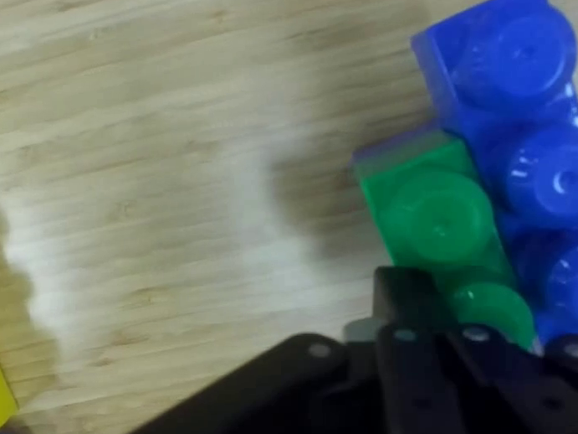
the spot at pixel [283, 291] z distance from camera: 262 millimeters
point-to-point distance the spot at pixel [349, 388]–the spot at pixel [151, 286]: 163 millimeters
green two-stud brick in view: Y
